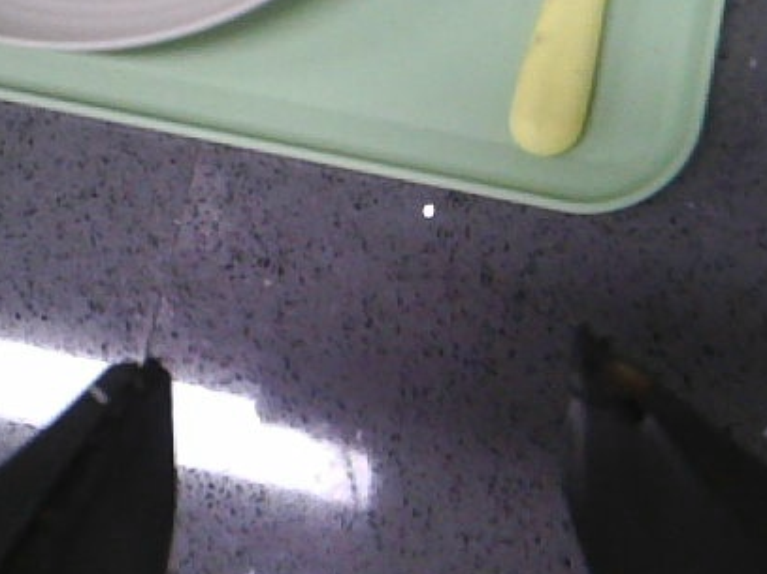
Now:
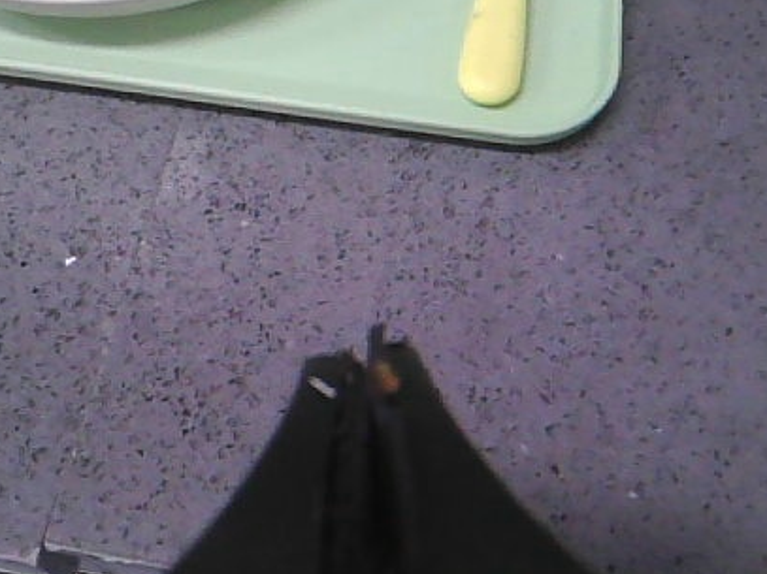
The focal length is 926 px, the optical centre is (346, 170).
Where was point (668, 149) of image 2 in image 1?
[742, 212]
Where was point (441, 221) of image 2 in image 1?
[477, 289]
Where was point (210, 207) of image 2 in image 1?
[231, 262]
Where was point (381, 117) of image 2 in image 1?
[418, 175]
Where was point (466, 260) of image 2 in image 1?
[500, 337]
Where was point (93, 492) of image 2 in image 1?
hidden
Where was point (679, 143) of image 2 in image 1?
[756, 205]
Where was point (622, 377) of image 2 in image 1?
hidden
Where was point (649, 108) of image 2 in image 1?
[729, 155]
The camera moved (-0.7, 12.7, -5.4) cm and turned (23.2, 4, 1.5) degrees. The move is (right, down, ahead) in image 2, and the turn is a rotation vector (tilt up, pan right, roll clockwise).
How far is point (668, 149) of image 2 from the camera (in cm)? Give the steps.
Same point in image 1: (742, 212)
Lens distortion: small
Without the rotation = (742, 212) rotated by (-23.2, -4, -1.5) degrees = (710, 599)
Disparity in y = 599 - 149 = 450 px
Pixels from centre = 599 - 170 = 429 px
Depth = (focal length × move down - pixels from centre × move ahead) / disparity = (926 × 12.7 - 429 × (-5.4)) / 450 = (11760.2 - (-2316.6)) / 450 = 14076.8 / 450 = 31.3 cm
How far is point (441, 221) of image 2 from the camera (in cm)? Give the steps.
Same point in image 1: (477, 289)
Lens distortion: small
Without the rotation = (477, 289) rotated by (-23.2, -4, -1.5) degrees = (434, 710)
Disparity in y = 710 - 221 = 489 px
Pixels from centre = 710 - 170 = 540 px
Depth = (focal length × move down - pixels from centre × move ahead) / disparity = (926 × 12.7 - 540 × (-5.4)) / 489 = (11760.2 - (-2916)) / 489 = 14676.2 / 489 = 30.0 cm
